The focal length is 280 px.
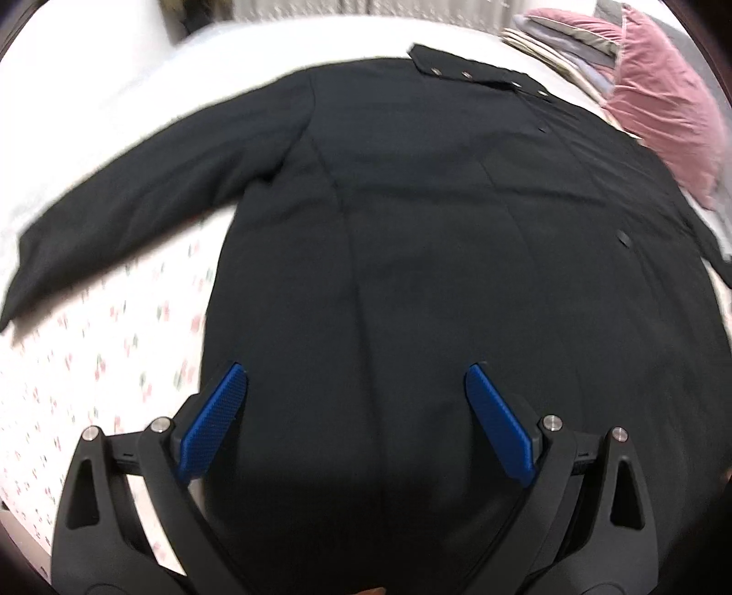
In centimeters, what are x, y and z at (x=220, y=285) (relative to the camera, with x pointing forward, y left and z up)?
(13.2, 7.0, 0.2)

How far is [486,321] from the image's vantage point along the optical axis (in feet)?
0.398

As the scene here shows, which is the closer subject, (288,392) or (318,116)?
(288,392)

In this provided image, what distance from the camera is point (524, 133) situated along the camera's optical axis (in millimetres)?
201

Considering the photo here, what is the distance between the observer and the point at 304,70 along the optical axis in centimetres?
24.4

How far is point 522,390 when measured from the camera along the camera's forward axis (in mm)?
106

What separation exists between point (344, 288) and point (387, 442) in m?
0.071

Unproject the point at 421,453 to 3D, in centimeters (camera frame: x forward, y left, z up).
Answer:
(9.4, -2.6, -6.4)

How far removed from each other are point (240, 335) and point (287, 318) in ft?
0.078

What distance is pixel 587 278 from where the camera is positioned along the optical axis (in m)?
0.130

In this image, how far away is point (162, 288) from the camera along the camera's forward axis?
14.0 cm

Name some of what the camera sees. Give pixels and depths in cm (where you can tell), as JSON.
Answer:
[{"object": "floral sheet", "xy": [92, 357]}, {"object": "pink pillow", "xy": [663, 105]}, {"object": "large black coat", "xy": [435, 238], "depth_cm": 14.1}]

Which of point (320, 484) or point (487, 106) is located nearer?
point (320, 484)

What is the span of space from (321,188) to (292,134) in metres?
0.065

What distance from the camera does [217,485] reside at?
0.085 m

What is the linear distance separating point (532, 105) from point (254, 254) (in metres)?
0.376

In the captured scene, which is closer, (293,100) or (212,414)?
(212,414)

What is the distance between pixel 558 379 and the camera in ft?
0.346
